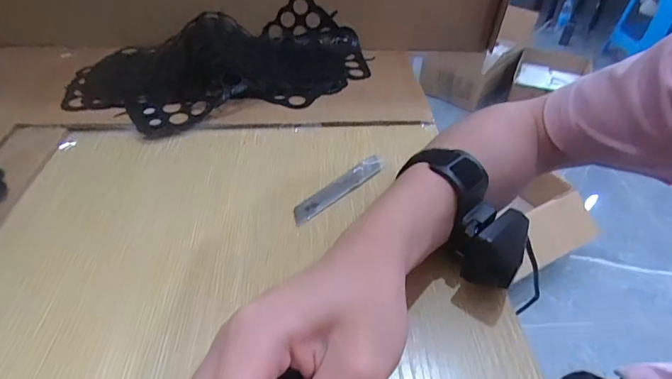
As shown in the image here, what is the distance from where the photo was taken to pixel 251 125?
1.360ft

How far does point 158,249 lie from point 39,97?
270 millimetres

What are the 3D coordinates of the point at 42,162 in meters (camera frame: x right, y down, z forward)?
(-0.262, -0.024, 0.367)

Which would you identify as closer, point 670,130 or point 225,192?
point 670,130

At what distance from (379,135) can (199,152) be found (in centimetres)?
17.7

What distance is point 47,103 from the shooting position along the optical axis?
42.8 centimetres

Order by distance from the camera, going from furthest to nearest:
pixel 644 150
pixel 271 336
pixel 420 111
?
pixel 420 111 → pixel 644 150 → pixel 271 336

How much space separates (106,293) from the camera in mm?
272

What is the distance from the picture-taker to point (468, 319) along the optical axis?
0.868 feet

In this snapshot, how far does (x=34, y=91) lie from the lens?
17.54 inches

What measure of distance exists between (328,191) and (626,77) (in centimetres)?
23.3

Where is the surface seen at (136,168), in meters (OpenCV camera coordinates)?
(-0.179, -0.019, 0.368)

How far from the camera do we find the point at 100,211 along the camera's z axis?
331mm

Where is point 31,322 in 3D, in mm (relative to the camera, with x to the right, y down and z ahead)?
(-192, 84, 258)

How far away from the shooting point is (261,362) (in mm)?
142

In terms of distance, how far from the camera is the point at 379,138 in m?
0.413

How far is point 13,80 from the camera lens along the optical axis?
0.455m

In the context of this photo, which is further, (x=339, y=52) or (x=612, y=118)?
(x=339, y=52)

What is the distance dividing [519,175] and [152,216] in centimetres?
29.7

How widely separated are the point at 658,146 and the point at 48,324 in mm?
412

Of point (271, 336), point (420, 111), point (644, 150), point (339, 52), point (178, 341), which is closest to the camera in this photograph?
point (271, 336)

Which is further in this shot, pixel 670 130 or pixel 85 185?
pixel 85 185

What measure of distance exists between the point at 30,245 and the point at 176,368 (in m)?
0.161
